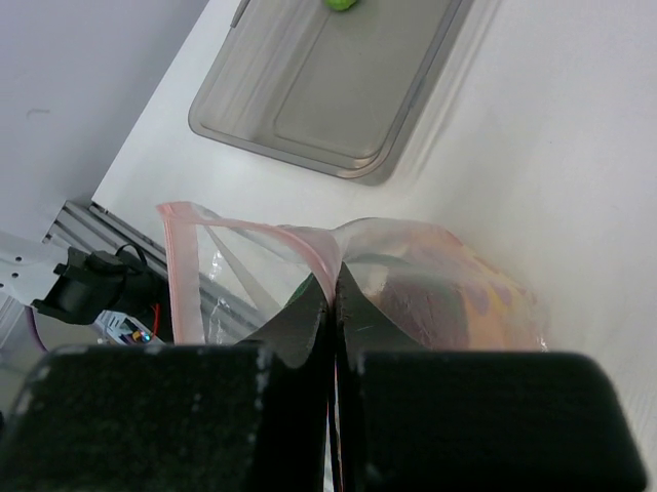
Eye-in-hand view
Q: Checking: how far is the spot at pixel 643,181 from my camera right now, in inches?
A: roughly 15.3 in
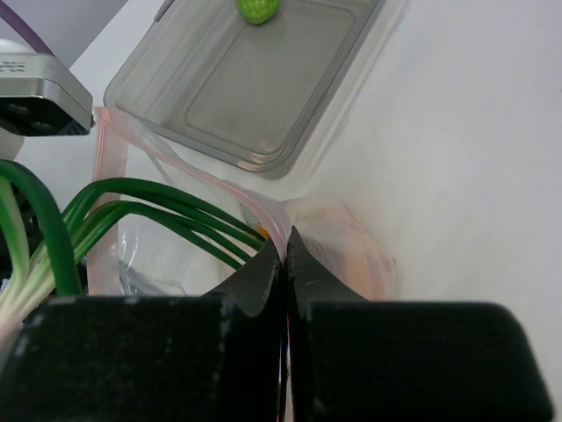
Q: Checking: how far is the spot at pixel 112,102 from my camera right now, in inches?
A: roughly 20.4 in
